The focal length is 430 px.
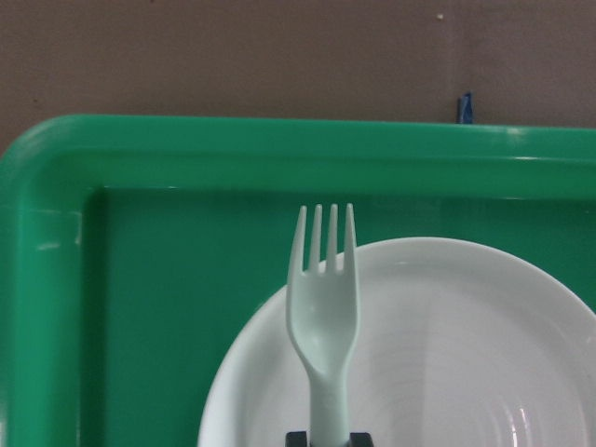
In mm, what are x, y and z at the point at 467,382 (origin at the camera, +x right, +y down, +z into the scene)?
(74, 69, 189)

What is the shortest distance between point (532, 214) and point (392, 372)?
9.7 cm

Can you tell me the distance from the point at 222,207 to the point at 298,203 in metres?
0.035

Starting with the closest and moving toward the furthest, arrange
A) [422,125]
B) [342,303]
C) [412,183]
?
[342,303] → [422,125] → [412,183]

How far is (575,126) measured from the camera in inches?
8.07

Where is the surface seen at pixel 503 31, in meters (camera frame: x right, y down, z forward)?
(0.098, -0.093, 0.206)

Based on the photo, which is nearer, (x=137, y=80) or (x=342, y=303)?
(x=342, y=303)

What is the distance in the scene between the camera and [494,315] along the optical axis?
189mm

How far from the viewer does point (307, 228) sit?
19.0cm

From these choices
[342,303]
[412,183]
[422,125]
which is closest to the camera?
[342,303]

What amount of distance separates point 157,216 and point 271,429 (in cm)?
10.6

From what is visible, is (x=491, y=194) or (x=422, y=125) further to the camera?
(x=491, y=194)

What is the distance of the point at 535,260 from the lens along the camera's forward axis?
0.654ft

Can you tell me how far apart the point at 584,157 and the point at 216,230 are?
15.6 cm

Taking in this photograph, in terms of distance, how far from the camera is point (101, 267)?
0.193 m

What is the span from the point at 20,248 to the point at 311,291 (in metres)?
0.112

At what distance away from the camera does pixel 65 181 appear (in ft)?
0.582

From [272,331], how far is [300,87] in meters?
0.112

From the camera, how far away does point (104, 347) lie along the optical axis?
19.2cm

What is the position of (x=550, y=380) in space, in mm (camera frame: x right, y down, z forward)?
(110, 68, 188)

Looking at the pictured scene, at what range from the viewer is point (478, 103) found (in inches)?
8.04

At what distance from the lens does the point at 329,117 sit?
20.2cm
